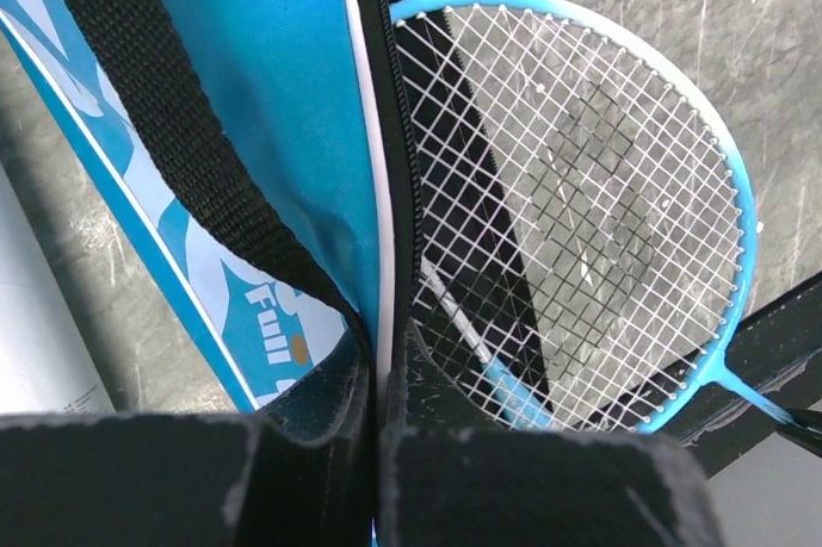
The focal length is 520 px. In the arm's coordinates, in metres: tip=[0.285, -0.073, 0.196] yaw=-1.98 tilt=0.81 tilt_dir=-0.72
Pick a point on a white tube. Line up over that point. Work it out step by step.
White tube: at (0, 361)
Where the gripper would land: (313, 256)
Offset right in the picture ≈ -0.154 m
Offset up in the picture ≈ -0.042 m
Picture right, in the arm's axes = (cos(yaw), sin(yaw)) = (cos(-1.98), sin(-1.98)) = (-0.398, -0.917)
Picture up, in the arm's axes = (-sin(yaw), cos(yaw)) = (0.917, -0.398)
Move = offset right × picture right + offset up × picture up = -0.154 × (-0.398, -0.917) + (-0.042) × (0.917, -0.398) = (0.023, 0.158) m
Goal = tip + move = (0.285, -0.073) + (0.023, 0.158) = (0.308, 0.085) m
Length of the move = √(0.023² + 0.158²) = 0.160 m
Lined up already (within 0.02 m)? 0.160 ≥ 0.02, so no
